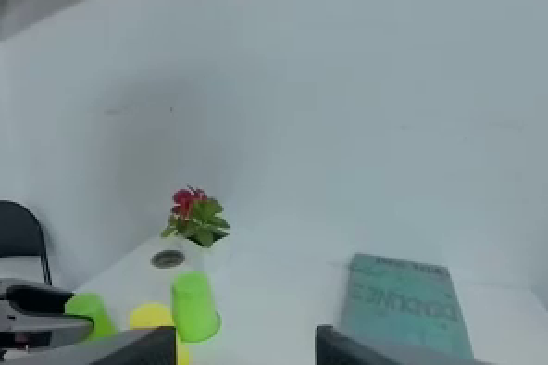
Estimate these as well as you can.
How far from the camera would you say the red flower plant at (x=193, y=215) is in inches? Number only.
18.2
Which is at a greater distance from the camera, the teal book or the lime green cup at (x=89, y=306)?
teal book
